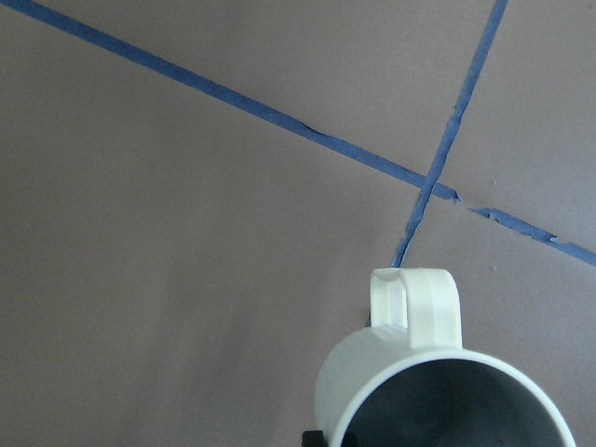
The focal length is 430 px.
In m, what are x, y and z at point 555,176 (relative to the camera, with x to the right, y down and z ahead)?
(0.214, -0.041, 0.359)

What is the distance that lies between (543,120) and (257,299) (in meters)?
0.272

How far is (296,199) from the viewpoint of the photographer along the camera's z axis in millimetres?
328

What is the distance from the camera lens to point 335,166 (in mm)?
330

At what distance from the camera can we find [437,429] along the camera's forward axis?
0.220 m

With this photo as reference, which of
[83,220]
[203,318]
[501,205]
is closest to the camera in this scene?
[83,220]

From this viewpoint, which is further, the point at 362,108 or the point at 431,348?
the point at 362,108

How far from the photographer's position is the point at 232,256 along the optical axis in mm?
325

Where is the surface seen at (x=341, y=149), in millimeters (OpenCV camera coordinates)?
(33, -58, 329)

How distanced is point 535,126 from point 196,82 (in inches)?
10.58

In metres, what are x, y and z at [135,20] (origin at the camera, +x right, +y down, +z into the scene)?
(-0.112, -0.141, 0.297)

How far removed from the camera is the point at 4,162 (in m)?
0.293

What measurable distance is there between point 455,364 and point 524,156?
0.221 metres

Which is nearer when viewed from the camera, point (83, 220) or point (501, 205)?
point (83, 220)

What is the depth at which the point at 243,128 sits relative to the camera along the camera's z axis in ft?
1.037

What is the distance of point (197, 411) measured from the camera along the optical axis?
0.332 m

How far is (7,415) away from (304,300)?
0.754ft

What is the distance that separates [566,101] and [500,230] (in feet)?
0.388

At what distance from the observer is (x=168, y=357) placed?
0.324 m

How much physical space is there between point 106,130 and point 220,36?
0.340 ft

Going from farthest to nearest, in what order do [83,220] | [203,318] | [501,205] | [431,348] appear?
[501,205] → [203,318] → [83,220] → [431,348]

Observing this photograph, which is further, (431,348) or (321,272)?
(321,272)

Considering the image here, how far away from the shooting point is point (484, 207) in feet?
1.155
